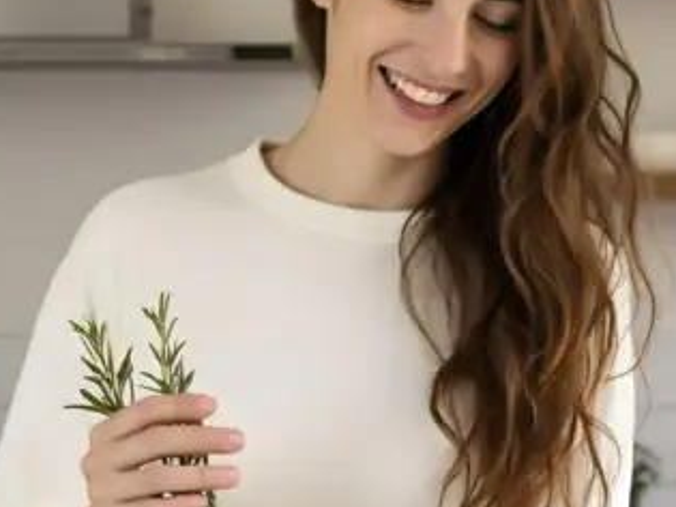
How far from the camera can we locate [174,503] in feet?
5.21

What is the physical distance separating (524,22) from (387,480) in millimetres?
380

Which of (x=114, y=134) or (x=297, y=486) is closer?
(x=297, y=486)

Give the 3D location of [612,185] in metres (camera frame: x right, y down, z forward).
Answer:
(0.23, -0.06, 2.08)

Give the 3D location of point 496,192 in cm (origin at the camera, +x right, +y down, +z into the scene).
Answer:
(13, -5, 205)

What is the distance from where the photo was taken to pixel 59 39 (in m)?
3.67

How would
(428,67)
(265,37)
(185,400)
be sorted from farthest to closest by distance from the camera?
(265,37) → (428,67) → (185,400)

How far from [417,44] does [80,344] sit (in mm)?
356

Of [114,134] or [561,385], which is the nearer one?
[561,385]

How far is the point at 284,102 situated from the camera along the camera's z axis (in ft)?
12.8

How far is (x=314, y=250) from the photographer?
203 cm

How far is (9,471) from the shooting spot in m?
1.96

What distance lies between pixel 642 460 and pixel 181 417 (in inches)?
88.0

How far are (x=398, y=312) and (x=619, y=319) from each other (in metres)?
0.18

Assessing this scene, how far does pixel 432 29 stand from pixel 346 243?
21 centimetres

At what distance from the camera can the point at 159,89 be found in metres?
3.94

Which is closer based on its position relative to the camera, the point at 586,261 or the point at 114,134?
the point at 586,261

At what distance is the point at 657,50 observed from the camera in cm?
386

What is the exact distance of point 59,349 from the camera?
6.40 ft

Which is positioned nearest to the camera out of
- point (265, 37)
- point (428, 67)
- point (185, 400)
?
point (185, 400)

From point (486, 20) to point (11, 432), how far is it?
19.6 inches

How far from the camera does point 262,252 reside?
80.0 inches

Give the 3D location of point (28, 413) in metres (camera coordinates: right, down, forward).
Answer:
(-0.24, 0.13, 1.95)
